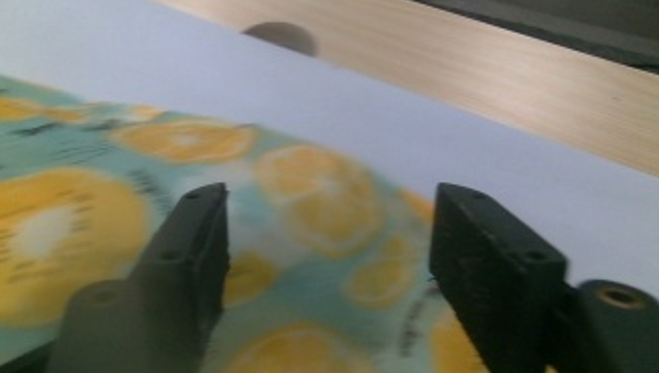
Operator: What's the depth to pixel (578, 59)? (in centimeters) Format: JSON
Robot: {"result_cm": 27.8}
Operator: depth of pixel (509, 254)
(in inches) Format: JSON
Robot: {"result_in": 2.9}
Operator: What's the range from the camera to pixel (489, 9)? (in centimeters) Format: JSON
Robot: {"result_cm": 138.5}
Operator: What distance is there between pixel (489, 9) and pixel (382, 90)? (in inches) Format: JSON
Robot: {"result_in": 52.8}
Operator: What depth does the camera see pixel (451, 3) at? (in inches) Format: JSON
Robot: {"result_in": 54.5}
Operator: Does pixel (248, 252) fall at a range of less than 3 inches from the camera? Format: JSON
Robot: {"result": false}
